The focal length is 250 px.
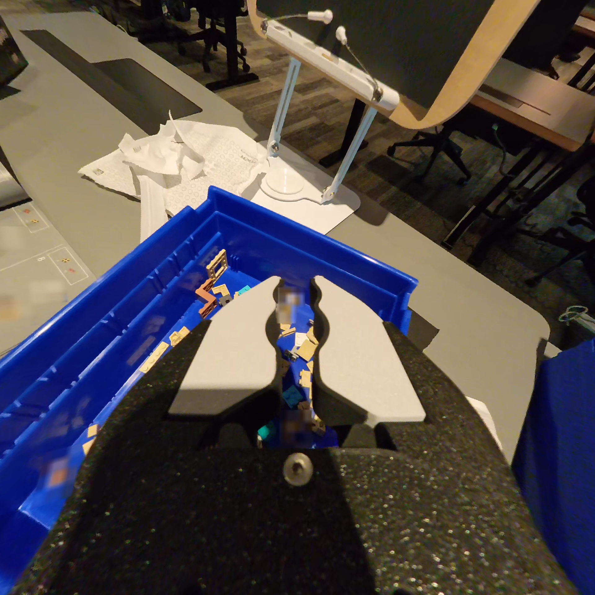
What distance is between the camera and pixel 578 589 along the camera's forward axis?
175mm

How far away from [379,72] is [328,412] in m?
0.342

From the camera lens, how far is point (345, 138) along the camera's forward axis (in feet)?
6.004

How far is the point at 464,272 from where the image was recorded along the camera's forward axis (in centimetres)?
37.7

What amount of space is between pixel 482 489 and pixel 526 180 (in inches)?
90.39

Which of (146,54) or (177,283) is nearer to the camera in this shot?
(177,283)

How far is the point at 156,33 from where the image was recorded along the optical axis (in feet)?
8.006

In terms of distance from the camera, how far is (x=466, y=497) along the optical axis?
0.047 metres

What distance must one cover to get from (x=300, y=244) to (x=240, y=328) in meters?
0.164

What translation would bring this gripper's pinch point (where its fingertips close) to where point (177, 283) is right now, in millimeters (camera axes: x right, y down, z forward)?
(-115, -4, 95)

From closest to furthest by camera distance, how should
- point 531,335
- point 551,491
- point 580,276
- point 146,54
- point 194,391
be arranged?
point 194,391
point 551,491
point 531,335
point 146,54
point 580,276

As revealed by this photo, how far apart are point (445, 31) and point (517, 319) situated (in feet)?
1.120

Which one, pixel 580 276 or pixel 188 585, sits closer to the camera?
pixel 188 585

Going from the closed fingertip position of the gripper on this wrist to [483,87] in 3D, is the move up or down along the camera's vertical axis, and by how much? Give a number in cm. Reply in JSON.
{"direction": "up", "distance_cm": 90.4}

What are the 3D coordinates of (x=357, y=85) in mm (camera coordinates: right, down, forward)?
(64, -226, 266)

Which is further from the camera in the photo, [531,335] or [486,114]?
[486,114]

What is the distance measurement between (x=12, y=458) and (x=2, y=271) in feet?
0.692

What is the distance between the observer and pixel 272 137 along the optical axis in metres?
0.414

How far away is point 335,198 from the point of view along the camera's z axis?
0.413m

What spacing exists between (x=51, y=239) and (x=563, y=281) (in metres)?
2.335

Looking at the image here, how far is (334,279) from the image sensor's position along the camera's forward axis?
0.255 metres

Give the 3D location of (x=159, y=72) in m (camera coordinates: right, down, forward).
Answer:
(-0.299, -0.486, 0.540)

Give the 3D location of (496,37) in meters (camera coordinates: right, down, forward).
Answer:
(0.161, -0.211, 0.202)

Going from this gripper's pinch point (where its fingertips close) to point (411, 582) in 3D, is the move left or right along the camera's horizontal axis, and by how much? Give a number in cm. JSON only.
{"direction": "right", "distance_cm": 1.7}

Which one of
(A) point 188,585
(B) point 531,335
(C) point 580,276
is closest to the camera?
(A) point 188,585

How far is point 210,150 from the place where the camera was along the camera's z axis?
13.64 inches

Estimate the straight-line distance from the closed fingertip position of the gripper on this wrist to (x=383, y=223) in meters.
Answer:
0.317
